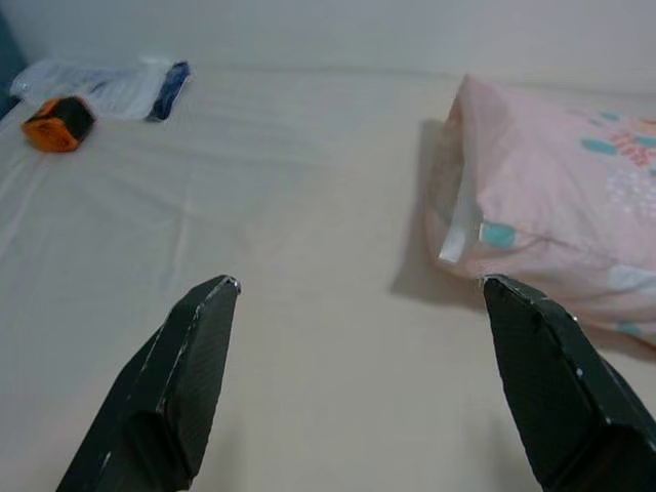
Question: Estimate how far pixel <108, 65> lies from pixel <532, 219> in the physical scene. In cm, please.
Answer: 91.5

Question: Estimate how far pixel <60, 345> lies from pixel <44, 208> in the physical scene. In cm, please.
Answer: 26.7

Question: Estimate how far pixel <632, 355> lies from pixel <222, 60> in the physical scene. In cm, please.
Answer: 88.1

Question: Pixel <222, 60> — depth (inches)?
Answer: 35.2

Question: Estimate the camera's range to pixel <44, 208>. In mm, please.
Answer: 616

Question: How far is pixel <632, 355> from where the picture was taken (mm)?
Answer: 441

